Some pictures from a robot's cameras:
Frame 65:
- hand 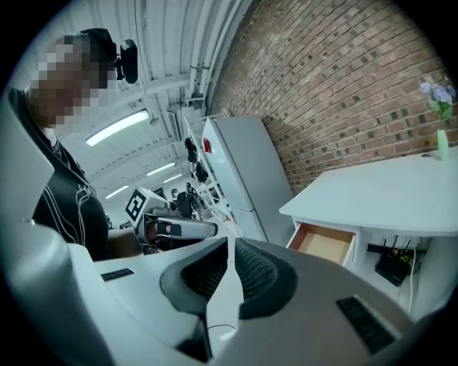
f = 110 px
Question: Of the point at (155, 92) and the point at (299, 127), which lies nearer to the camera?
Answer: The point at (299, 127).

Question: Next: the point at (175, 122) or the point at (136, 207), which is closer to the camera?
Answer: The point at (136, 207).

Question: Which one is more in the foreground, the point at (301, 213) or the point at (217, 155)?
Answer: The point at (301, 213).

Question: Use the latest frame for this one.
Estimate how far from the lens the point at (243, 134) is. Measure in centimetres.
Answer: ~98 cm.

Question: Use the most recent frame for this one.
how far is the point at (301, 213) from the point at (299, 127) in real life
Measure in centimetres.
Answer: ~83 cm.

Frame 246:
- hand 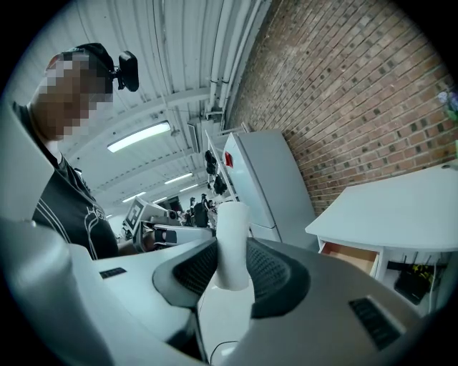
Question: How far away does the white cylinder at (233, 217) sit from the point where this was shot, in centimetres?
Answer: ~11 cm.

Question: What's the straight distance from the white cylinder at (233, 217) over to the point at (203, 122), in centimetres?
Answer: ~251 cm.

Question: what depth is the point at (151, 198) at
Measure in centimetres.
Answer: ~427 cm.

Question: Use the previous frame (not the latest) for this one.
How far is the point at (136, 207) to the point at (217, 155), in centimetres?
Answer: ~93 cm.

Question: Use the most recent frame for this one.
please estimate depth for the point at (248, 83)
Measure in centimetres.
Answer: ~128 cm.

